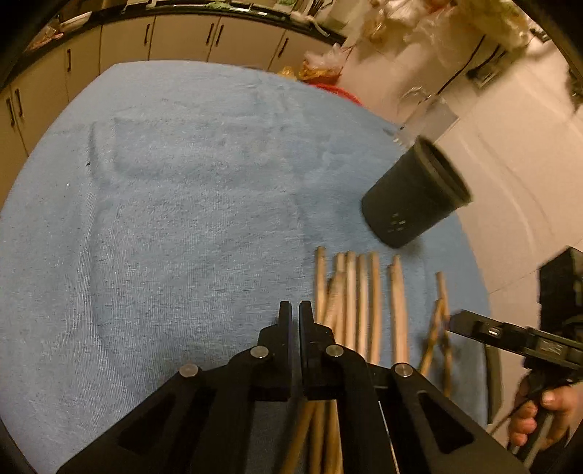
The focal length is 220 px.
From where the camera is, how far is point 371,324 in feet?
0.549

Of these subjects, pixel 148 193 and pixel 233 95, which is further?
pixel 233 95

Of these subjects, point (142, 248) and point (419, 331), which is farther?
point (419, 331)

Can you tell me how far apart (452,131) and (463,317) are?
57.5 centimetres

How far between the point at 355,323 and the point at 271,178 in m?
0.142

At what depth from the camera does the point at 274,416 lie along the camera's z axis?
0.109 m

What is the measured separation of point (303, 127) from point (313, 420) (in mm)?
306

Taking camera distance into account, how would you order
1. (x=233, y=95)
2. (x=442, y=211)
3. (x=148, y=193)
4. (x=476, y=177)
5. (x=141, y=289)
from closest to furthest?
1. (x=141, y=289)
2. (x=148, y=193)
3. (x=442, y=211)
4. (x=233, y=95)
5. (x=476, y=177)

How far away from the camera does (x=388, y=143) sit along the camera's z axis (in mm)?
367

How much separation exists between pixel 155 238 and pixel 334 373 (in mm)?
131

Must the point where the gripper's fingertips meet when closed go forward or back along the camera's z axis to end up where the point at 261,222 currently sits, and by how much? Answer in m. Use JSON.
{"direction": "forward", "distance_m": 0.037}

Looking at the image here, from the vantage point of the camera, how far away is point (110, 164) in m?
0.132

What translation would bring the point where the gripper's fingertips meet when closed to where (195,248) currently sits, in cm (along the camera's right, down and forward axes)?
(-6.3, -3.6, 0.8)

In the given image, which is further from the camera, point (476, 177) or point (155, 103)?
point (476, 177)

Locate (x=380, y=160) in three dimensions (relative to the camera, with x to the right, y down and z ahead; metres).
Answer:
(0.139, -0.140, 0.309)

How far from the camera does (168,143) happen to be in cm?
16.5

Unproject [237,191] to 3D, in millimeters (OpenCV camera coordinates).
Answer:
(-43, -48, 172)

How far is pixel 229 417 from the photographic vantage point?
0.158ft

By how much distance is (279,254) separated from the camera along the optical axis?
0.162 m

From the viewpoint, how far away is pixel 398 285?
19.5cm

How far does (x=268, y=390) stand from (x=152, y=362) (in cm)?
7.8

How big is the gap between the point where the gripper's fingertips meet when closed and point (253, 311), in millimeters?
24

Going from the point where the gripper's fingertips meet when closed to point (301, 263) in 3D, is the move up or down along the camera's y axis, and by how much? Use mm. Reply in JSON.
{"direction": "up", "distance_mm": 25}

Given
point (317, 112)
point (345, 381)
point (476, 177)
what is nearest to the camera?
point (345, 381)

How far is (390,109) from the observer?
65.8 centimetres

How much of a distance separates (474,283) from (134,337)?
1.491ft

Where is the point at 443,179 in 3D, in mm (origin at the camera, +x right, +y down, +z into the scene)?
(124, -58, 145)
